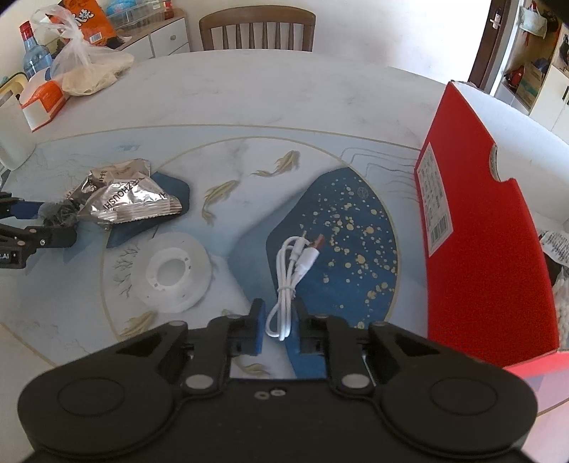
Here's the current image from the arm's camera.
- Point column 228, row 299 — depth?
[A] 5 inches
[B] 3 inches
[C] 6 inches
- C
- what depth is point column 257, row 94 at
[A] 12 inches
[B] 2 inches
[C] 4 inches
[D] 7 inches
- A
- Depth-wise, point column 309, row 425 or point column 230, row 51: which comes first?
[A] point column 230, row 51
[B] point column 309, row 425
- B
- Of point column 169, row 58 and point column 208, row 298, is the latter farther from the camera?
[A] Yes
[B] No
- B
